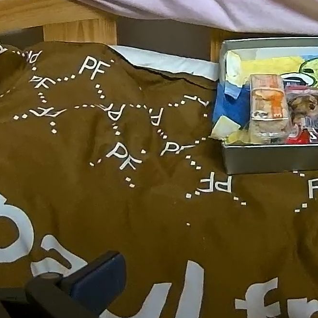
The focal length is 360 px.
I want to know how far the point at column 191, row 135 is from the camera. Report lengths in cm. Digits only. 40.4
the wrapped bar @ column 267, row 109 vs the point at column 118, row 314, which is further away wrapped bar @ column 267, row 109
In this picture, how far from the camera is the brown blanket @ column 54, row 180? Report lengths in cm. Digits only. 29.1
Could you estimate how far the point at column 211, row 235 is from the camera? Report lengths in cm. Digits only. 26.3
Find which of the point at column 121, row 199 and the point at column 20, row 202 lies farther from the camera. point at column 121, row 199
Distance between the brown blanket @ column 54, row 180 and the wrapped bar @ column 267, row 109 please
Report lengths in cm. Digits only. 19.5
Estimate how far from the lens the point at column 300, row 59 is. Report lengths in cm. Digits only. 48.2
